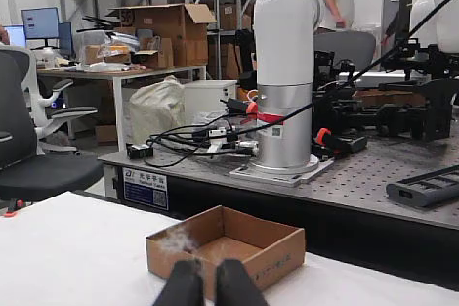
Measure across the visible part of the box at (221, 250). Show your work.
True size: about 21.0 cm
Edge pixels: (149, 264), (304, 236)
Size in the image = sqrt((304 - 149)^2 + (264 - 236)^2) = 158 px
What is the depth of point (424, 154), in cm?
95.1
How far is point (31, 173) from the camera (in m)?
2.128
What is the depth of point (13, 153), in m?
2.297
